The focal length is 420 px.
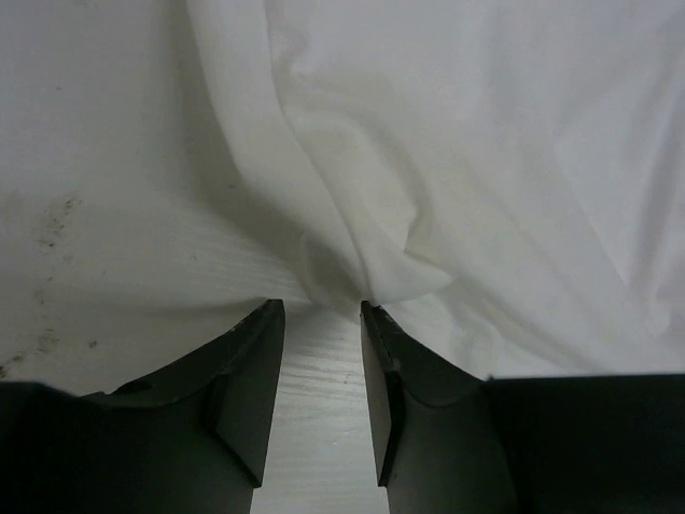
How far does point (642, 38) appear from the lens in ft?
0.64

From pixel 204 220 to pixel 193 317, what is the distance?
34 millimetres

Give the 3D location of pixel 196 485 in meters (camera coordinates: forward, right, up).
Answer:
(0.067, -0.024, -0.037)

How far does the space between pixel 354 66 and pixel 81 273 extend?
11.3 cm

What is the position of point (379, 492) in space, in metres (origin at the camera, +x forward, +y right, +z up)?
(0.186, 0.017, -0.106)

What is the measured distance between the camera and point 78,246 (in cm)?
12.9

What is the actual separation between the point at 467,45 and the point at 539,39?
0.118 feet

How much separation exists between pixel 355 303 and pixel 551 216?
96mm

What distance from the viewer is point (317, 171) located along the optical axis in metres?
0.15

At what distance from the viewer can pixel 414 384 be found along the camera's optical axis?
0.07 m

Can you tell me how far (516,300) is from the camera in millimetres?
183

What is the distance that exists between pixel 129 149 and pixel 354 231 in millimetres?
78

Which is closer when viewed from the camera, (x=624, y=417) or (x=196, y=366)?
(x=624, y=417)

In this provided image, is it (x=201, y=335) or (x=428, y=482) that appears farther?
(x=201, y=335)

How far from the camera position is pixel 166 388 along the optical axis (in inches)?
2.85

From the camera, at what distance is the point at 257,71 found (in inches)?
5.21

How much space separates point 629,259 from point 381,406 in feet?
0.59

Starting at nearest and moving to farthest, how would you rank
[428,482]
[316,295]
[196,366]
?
[428,482], [196,366], [316,295]

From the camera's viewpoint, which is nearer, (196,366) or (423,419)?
(423,419)

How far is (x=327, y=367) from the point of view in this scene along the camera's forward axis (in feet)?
0.55

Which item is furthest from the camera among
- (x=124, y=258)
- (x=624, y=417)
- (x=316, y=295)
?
(x=316, y=295)

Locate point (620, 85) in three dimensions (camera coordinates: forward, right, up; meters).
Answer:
(0.193, 0.127, 0.078)

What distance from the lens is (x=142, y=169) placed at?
132 millimetres
